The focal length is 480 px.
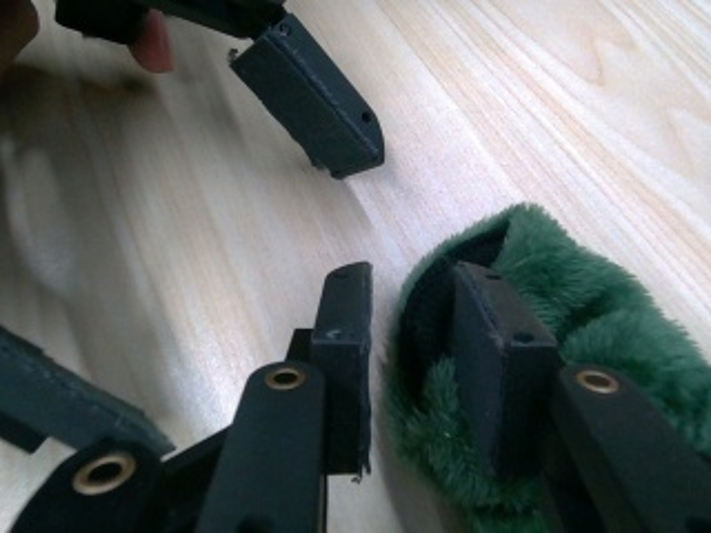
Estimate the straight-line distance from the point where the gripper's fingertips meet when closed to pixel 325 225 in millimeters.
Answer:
34

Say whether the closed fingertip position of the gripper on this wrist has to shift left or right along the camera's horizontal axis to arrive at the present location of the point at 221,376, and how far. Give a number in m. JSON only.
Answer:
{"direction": "left", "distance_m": 0.043}

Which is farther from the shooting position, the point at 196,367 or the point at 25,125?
the point at 25,125

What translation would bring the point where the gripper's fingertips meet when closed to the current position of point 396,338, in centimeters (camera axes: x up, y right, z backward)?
(-0.9, -0.2, 1.1)

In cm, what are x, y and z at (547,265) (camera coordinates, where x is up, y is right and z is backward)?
(0.0, 3.5, -8.7)

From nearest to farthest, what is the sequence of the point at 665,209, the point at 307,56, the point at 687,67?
the point at 307,56 < the point at 665,209 < the point at 687,67

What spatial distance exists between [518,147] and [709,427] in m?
0.093

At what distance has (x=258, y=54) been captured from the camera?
0.375 feet

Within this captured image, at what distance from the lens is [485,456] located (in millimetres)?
72

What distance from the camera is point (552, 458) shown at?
0.217 ft

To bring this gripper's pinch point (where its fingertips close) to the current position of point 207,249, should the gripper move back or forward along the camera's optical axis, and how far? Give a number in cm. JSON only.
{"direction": "forward", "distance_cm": 1.8}

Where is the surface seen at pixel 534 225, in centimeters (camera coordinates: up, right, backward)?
(0.8, 3.4, -9.1)

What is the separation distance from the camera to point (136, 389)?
0.374 feet

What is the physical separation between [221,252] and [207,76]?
0.068 meters

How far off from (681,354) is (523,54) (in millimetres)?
121

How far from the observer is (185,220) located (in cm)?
13.5

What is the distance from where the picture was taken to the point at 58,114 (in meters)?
0.154

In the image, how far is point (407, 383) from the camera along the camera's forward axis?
9.3 centimetres

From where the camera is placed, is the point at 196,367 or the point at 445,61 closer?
the point at 196,367

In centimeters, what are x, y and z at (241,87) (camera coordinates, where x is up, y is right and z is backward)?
(5.8, -3.7, -15.8)

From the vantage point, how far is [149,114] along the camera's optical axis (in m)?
0.154

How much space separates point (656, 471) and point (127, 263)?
12.4cm

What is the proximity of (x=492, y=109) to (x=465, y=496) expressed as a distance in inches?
4.46

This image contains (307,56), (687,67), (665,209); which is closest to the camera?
(307,56)

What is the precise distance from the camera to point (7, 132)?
0.497 ft

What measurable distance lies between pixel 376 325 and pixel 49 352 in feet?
0.263

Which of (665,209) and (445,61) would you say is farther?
(445,61)
